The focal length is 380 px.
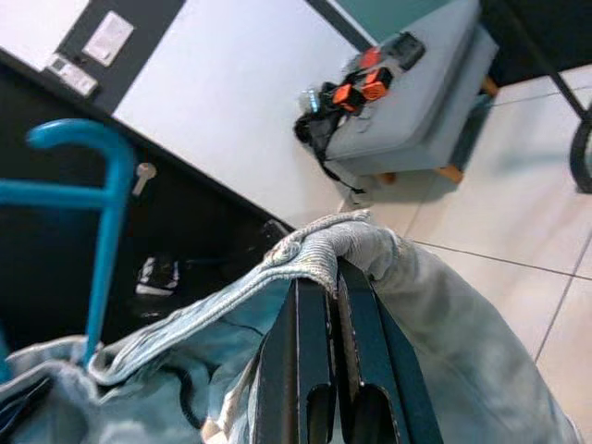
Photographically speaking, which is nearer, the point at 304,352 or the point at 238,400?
the point at 304,352

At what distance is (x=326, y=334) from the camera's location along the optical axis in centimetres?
7.5

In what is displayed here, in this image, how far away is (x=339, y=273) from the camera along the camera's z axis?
0.305 feet

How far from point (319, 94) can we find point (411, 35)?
1.141 ft

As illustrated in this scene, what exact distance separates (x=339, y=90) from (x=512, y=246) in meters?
0.679

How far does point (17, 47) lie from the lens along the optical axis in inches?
42.05

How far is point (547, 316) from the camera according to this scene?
2.687 feet

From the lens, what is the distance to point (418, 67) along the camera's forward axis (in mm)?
1040

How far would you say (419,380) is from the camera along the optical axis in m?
0.070

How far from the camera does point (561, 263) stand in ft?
2.765

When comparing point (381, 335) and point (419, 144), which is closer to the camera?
point (381, 335)

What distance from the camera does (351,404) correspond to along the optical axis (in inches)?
2.73

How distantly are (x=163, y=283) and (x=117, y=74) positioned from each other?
66.3cm

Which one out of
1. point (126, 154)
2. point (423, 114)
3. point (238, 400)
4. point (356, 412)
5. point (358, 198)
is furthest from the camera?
point (358, 198)

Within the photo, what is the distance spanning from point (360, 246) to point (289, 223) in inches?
51.42

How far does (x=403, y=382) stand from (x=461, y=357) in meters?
0.086

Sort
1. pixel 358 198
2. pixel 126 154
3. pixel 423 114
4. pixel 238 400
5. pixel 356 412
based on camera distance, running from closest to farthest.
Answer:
pixel 356 412 → pixel 238 400 → pixel 126 154 → pixel 423 114 → pixel 358 198

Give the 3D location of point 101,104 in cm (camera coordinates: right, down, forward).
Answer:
(-60.1, -34.5, 115.6)

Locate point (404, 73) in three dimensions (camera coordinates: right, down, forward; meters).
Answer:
(0.315, -0.413, 1.077)

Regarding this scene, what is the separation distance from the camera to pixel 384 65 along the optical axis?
1.165 metres

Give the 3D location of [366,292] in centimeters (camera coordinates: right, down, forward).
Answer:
(1.6, 1.7, 8.5)

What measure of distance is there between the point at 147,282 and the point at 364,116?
812 mm

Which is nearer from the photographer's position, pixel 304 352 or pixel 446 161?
pixel 304 352
